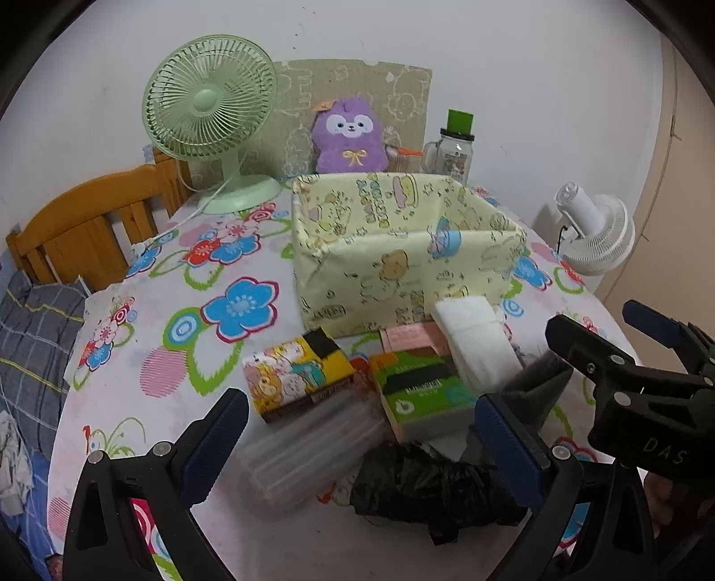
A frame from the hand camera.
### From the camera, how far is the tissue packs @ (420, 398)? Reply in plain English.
The distance between the camera and the tissue packs @ (420, 398) comes out to 15.4 cm.

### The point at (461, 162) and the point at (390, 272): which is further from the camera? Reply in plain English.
Ranking the point at (461, 162) and the point at (390, 272) by depth, the farther comes out as the point at (461, 162).

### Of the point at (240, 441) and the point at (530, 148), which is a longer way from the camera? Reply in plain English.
Between the point at (530, 148) and the point at (240, 441), the one that lies farther from the camera is the point at (530, 148).

